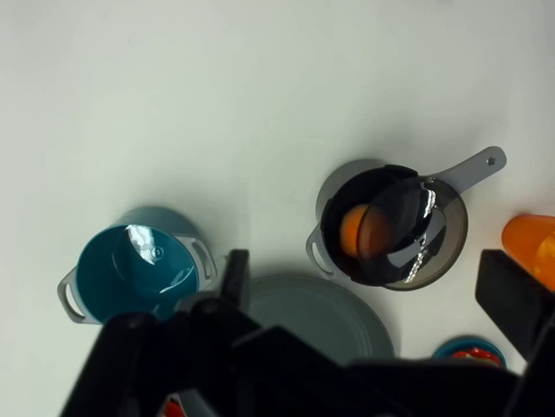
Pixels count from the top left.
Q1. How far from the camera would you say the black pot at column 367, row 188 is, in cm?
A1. about 40 centimeters

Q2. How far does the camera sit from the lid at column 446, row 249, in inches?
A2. about 16 inches

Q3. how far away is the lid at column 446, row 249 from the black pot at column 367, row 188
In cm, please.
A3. about 9 centimeters

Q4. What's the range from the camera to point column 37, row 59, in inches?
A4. about 17 inches

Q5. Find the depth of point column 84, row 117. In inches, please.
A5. about 17 inches

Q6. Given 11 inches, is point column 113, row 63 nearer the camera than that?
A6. nope

